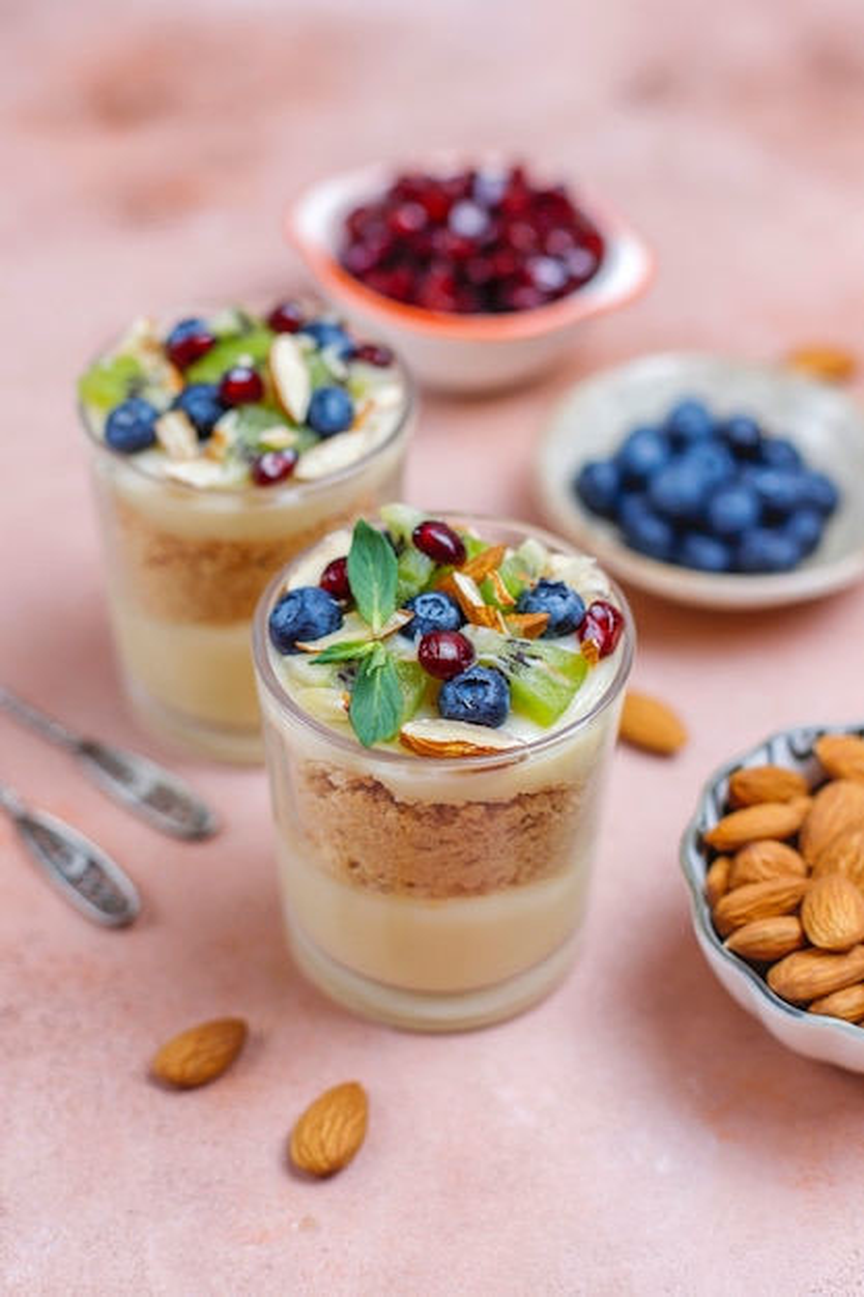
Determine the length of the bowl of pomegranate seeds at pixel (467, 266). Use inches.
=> 4.2
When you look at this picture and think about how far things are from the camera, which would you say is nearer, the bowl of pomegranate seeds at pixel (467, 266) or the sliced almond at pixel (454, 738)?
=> sliced almond
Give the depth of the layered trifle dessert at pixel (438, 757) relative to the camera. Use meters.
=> 0.484
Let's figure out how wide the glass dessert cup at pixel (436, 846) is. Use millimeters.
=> 73
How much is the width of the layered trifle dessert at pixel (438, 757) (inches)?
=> 2.9
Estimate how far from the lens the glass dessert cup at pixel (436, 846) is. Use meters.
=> 0.501
